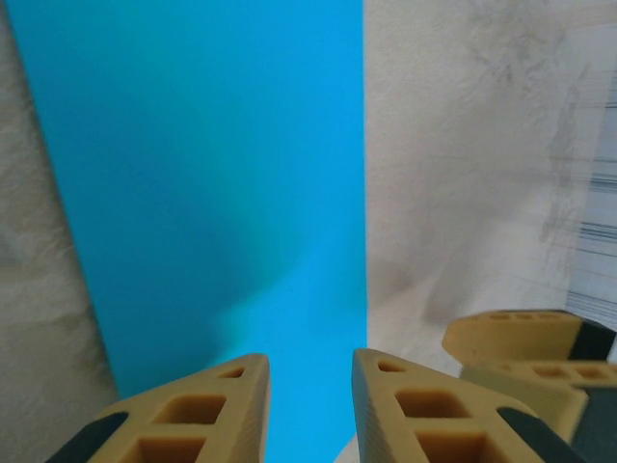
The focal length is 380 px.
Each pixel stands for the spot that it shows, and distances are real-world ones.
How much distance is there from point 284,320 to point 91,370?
5.8 cm

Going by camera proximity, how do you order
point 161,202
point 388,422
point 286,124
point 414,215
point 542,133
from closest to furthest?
point 388,422 < point 161,202 < point 286,124 < point 414,215 < point 542,133

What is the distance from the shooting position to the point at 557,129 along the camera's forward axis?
0.331m

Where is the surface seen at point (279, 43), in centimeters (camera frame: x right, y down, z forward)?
(-0.7, -5.0, 10.1)

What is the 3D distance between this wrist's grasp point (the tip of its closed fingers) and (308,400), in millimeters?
57

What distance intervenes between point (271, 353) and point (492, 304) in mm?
231

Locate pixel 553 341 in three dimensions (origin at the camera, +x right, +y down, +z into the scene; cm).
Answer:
(12.3, 5.6, 18.4)

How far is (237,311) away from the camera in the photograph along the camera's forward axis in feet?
0.357

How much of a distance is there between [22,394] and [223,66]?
8.3cm

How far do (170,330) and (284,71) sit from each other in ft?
0.248

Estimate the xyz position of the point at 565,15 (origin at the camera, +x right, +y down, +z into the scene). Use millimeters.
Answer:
(195, -159, 278)

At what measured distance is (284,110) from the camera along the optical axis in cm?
10.7

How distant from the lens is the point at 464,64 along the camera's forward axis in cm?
17.9

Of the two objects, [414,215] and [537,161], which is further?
[537,161]

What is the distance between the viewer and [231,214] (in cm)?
10.1

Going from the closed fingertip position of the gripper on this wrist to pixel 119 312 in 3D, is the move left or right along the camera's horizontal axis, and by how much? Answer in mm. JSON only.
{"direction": "left", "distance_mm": 43}

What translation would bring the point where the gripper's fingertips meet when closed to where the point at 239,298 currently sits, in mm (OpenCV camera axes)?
(-20, -14, 15)

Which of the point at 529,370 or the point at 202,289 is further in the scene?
the point at 529,370

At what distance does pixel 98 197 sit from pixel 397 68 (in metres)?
0.114

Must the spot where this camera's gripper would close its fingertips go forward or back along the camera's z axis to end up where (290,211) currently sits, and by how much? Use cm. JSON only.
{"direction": "forward", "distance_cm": 2.3}

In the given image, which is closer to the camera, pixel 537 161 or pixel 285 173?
pixel 285 173

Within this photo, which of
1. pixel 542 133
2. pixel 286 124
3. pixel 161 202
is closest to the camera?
pixel 161 202

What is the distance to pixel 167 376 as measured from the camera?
9.6cm

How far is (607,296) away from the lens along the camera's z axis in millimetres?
564

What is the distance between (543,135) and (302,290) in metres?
0.276

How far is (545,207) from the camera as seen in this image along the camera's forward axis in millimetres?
353

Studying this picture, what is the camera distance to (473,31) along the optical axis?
0.179 m
